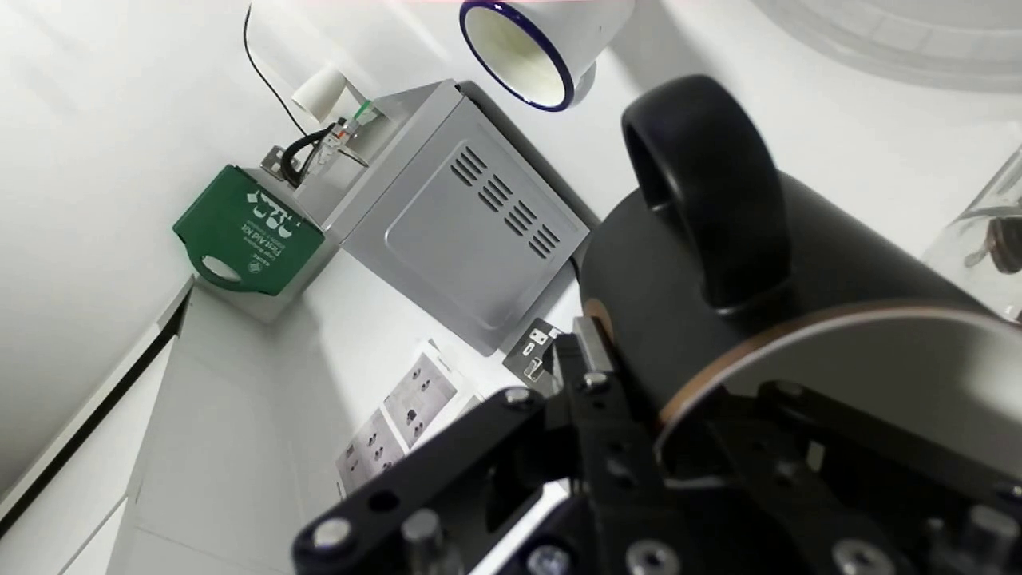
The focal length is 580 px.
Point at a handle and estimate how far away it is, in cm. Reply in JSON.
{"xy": [704, 168], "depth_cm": 11.3}
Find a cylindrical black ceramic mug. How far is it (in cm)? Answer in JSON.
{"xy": [746, 290], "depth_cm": 11.9}
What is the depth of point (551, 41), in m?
0.318
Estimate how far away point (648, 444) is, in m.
0.099
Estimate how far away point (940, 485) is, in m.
0.095
